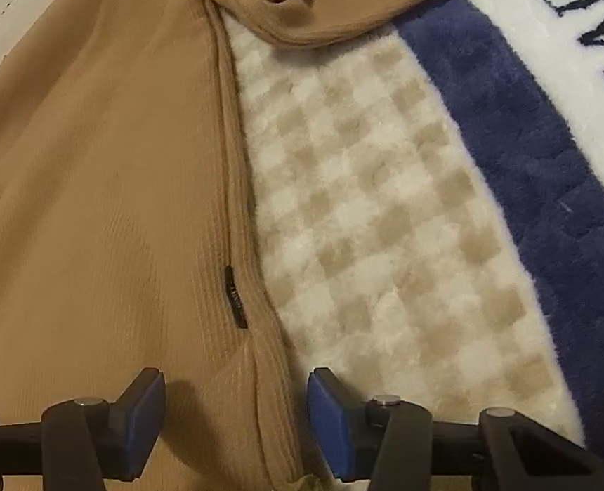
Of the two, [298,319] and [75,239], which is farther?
[75,239]

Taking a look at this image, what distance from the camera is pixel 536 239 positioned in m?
0.14

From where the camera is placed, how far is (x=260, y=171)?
20.9cm

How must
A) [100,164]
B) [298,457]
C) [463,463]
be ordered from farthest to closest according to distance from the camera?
[100,164] → [298,457] → [463,463]

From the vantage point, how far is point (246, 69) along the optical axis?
239 millimetres

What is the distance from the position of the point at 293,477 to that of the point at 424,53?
15.3 centimetres

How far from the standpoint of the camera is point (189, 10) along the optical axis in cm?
25.8

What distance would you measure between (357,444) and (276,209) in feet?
0.39

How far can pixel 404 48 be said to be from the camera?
19.2cm

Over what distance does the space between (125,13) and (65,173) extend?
11.5 centimetres

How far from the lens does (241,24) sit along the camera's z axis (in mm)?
255

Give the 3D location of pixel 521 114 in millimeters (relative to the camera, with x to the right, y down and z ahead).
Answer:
(73, -43, 158)

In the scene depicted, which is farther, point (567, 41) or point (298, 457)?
point (567, 41)

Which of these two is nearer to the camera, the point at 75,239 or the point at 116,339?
the point at 116,339

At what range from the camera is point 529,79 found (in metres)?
0.16

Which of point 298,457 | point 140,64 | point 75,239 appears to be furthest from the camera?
point 140,64

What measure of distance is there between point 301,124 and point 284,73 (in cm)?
3.3

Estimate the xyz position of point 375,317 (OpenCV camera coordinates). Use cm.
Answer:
(2.3, 2.2, 16.2)

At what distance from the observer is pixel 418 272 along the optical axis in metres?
0.16

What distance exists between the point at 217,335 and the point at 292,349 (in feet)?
0.08

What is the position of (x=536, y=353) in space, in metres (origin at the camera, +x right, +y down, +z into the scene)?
(0.065, 0.029, 0.131)

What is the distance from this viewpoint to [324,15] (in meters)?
0.21

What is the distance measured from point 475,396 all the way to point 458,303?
0.091ft
